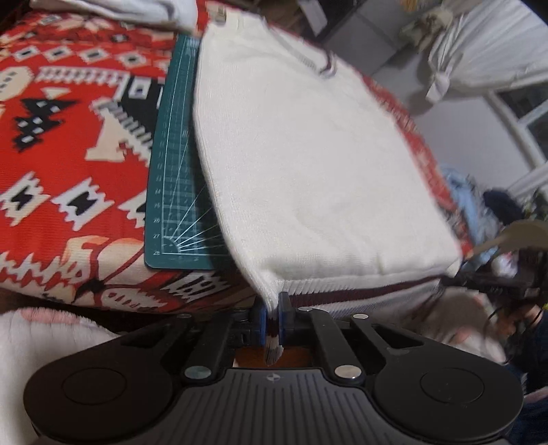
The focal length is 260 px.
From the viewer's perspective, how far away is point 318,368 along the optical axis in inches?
2.48

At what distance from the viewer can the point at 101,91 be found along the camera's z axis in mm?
143

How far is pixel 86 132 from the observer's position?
0.127 meters

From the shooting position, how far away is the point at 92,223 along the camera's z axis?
115mm

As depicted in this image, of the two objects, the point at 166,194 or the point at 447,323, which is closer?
the point at 166,194

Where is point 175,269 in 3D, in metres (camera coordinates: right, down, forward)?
(-0.055, 0.017, 0.135)

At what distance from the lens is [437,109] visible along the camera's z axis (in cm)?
124.8

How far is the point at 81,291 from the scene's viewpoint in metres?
0.115

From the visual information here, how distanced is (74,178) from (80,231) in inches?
1.40

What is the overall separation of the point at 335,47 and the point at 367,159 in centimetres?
167.0

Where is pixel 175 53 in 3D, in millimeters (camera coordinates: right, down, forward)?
(-107, -202, 205)

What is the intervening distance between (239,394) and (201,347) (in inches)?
0.97

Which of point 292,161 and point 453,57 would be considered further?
point 453,57

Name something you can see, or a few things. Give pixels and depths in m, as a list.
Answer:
- patterned blanket (69,144): 0.117 m

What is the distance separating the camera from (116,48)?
16.5 centimetres

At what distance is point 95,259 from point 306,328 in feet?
0.366

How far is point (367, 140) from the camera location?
1.099 feet
